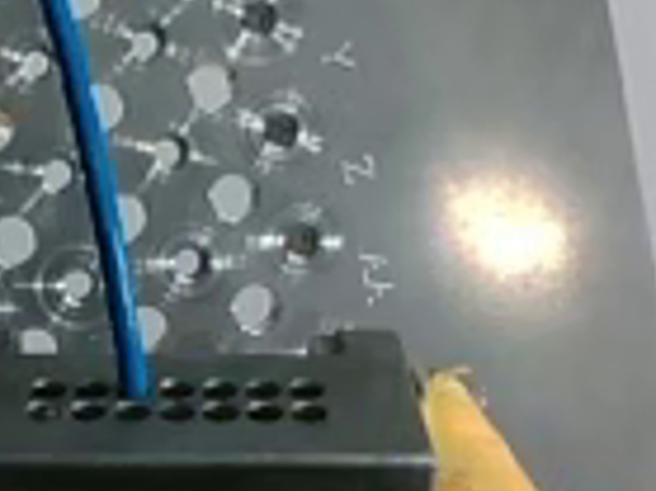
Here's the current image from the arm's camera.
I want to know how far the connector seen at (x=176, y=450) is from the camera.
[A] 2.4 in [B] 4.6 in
B
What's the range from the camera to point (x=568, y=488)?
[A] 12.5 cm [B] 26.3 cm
B
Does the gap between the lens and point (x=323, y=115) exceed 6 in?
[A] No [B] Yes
B
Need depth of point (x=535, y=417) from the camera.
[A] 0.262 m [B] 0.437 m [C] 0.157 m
A
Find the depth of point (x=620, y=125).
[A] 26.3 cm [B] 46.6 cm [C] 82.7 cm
A
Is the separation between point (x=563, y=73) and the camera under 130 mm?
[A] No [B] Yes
A
